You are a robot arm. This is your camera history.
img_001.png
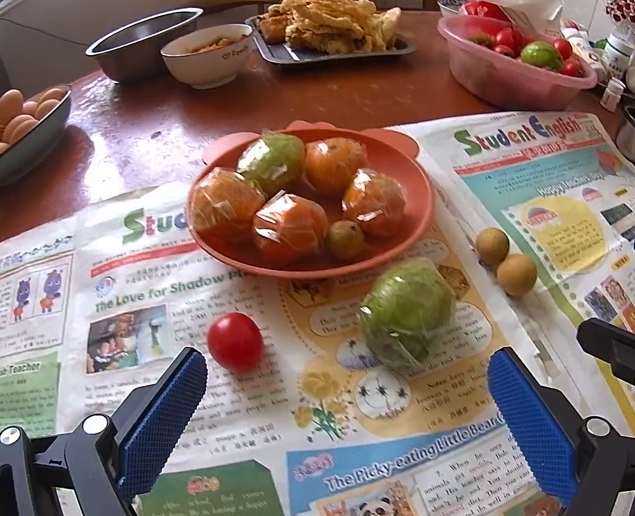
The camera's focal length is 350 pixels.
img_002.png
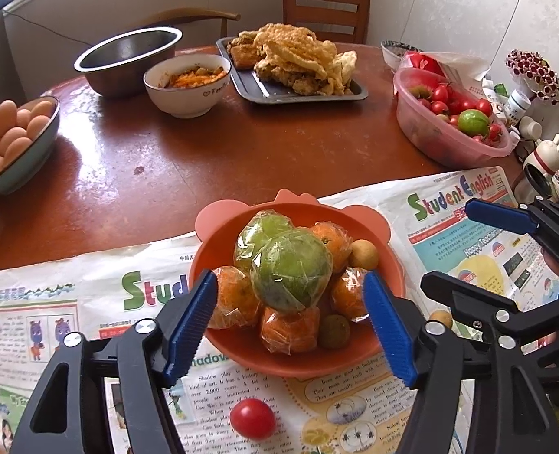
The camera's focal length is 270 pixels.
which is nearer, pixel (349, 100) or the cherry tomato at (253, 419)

The cherry tomato at (253, 419).

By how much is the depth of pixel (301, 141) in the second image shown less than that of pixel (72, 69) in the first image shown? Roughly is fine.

0.54 metres.

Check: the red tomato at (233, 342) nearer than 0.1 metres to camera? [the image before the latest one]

No.

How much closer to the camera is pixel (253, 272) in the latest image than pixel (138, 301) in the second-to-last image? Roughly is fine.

0.05 metres.

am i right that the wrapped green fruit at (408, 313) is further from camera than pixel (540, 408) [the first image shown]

Yes.

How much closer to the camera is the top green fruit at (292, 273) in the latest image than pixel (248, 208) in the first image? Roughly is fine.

0.06 metres.

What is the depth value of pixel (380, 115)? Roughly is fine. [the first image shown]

0.32 metres.

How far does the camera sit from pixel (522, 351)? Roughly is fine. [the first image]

0.17 metres.

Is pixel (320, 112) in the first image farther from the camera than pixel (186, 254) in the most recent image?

Yes.

